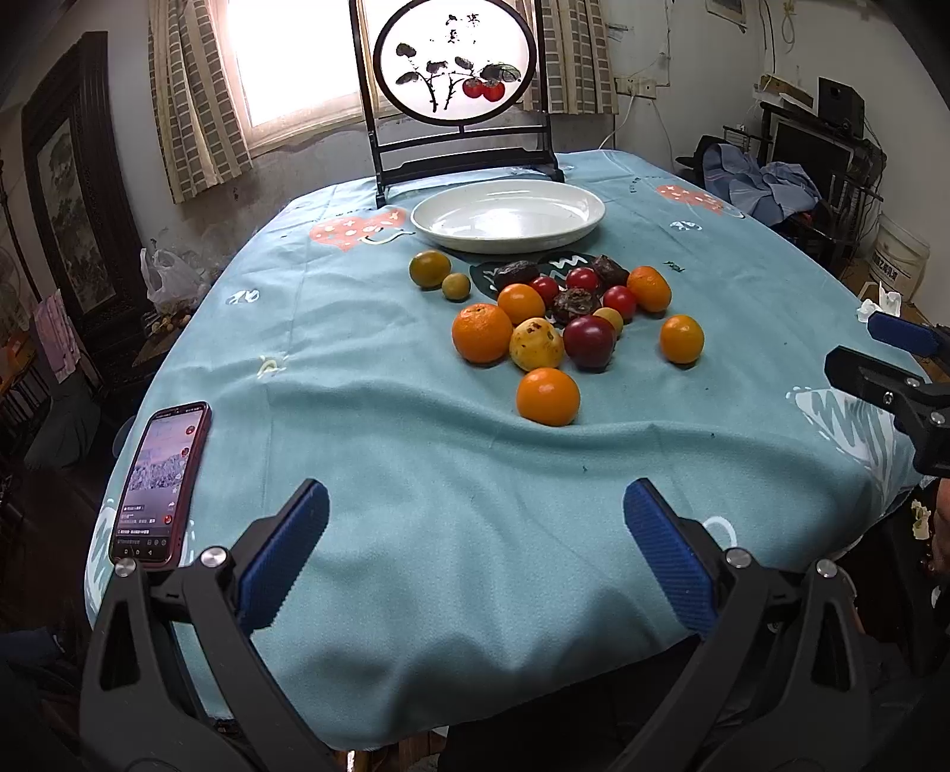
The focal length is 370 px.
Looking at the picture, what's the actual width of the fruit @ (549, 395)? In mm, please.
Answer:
39 mm
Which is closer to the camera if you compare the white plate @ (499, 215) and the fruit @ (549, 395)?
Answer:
The fruit
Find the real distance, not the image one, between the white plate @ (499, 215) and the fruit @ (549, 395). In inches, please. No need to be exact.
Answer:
14 in
